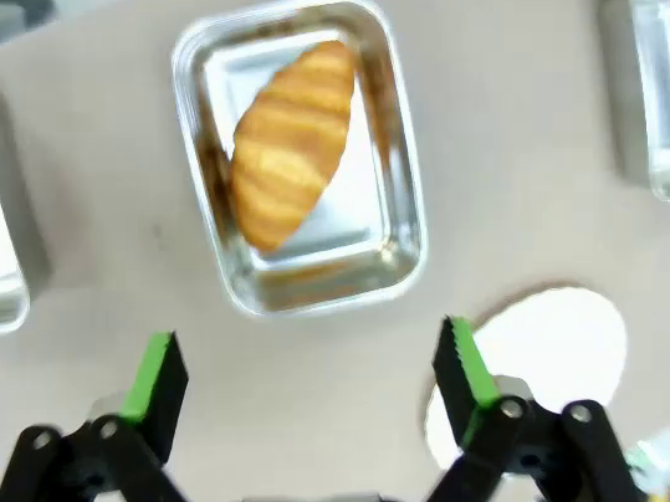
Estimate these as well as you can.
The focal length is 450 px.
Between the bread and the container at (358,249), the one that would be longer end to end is the container.
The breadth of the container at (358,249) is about 13.0 centimeters.
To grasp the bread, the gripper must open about 6.5 centimeters.
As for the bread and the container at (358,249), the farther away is the container.
